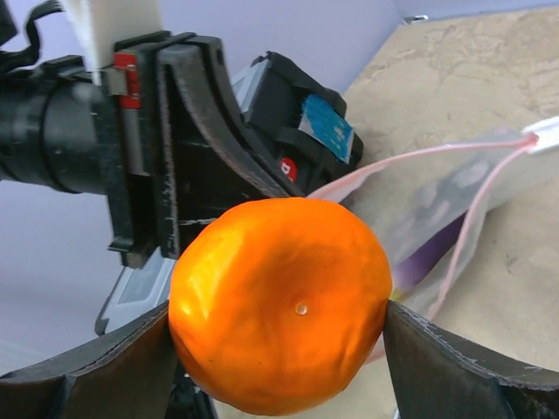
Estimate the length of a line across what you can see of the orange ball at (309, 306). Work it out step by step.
True span: about 7.5 cm
Endpoints: (169, 306), (386, 306)
Apparent span = 386 - 169 = 217 px
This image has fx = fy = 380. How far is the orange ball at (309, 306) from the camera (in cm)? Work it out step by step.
Distance = focal length * true span / apparent span = 380 * 7.5 / 217 = 13.1 cm
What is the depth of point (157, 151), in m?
0.155
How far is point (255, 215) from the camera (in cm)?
12.6
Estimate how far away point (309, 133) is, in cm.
46.6
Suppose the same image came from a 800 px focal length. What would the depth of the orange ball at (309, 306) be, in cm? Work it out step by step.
Distance = focal length * true span / apparent span = 800 * 7.5 / 217 = 27.6 cm
